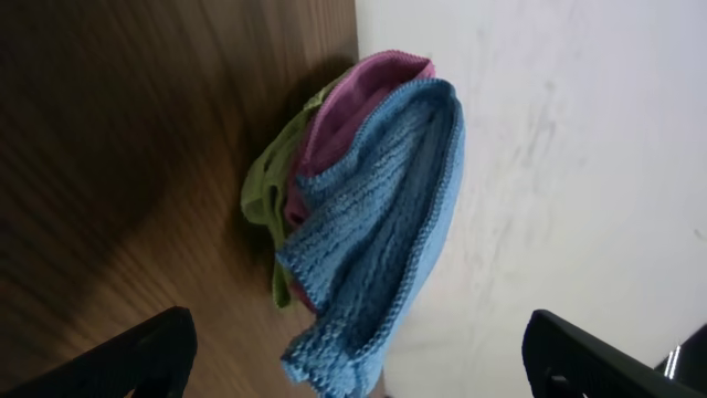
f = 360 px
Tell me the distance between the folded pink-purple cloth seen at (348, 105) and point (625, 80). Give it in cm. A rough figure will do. approximately 21 centimetres
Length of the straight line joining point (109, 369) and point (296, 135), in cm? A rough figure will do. approximately 14 centimetres
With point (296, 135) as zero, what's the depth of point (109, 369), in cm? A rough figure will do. approximately -12 centimetres
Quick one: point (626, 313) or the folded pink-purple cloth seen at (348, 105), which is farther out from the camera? point (626, 313)
